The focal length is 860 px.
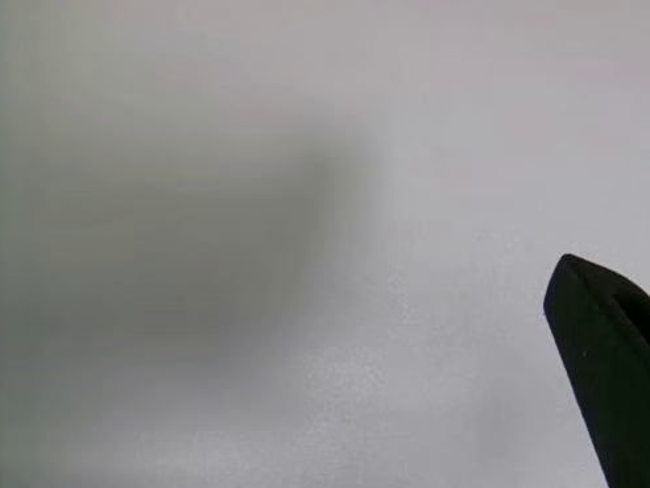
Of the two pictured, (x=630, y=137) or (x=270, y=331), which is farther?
(x=630, y=137)

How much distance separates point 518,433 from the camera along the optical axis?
20.7 centimetres

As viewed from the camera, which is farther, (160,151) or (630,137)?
(630,137)

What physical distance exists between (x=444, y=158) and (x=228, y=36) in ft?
0.181

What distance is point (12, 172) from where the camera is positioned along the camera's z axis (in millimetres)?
178

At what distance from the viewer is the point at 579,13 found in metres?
0.211

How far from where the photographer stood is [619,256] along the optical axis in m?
0.213

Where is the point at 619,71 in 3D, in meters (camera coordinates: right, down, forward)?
(0.063, -0.038, 0.213)

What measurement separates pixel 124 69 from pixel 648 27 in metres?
0.117

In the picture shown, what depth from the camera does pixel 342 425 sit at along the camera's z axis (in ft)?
0.645

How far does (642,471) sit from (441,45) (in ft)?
0.402

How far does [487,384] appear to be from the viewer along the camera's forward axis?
205mm

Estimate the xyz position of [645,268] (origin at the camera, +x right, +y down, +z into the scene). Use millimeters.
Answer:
(71, 6, 214)

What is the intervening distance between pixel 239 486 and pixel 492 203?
0.085 meters

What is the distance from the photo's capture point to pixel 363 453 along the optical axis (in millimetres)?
198

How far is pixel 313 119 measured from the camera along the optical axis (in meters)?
0.195

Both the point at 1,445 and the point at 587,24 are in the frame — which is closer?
the point at 1,445

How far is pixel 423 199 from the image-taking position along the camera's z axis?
0.661 ft

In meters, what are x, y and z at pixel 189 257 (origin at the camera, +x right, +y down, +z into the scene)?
(-0.030, 0.003, 0.188)

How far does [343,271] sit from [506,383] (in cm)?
4.6

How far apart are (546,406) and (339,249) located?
0.199ft
